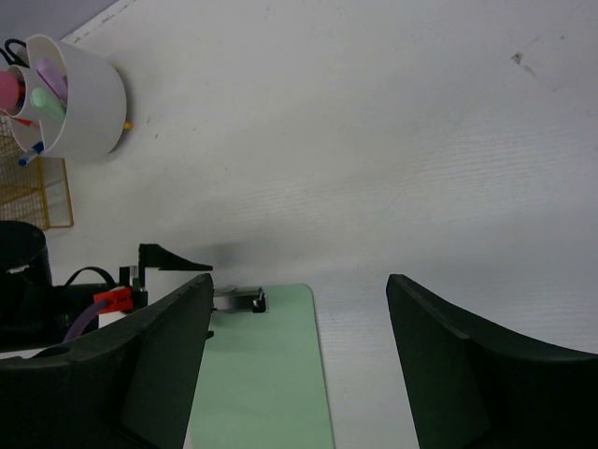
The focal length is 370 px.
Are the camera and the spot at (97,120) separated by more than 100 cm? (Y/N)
N
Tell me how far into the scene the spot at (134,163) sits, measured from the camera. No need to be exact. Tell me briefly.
I'd say 52 cm.
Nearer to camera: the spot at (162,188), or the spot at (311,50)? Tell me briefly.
The spot at (311,50), I think.
